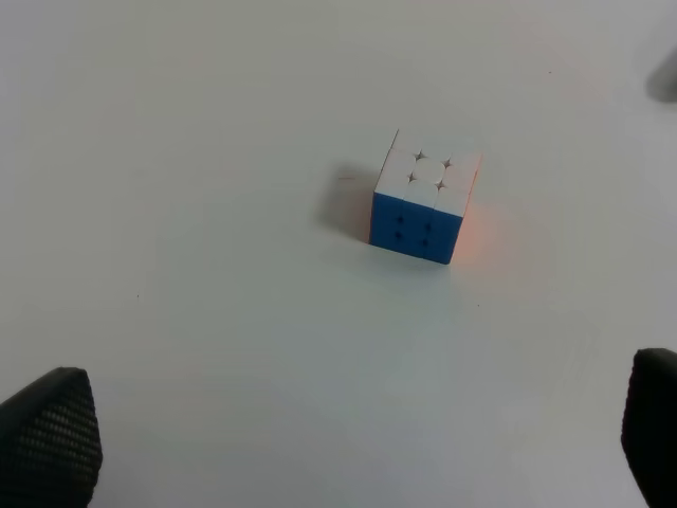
### Less than 20 cm from the camera: is that where point (544, 234) is?
no

### Less than 86 cm from the camera: is that where point (391, 453) is?
yes

### Less than 86 cm from the camera: is that where point (566, 86) is?
yes

### Less than 70 cm from the camera: is that where point (294, 351) is?
yes

### Less than 80 cm from the camera: is that where point (501, 388) is?
yes

### Less than 70 cm from the camera: is that where point (366, 369) is?
yes

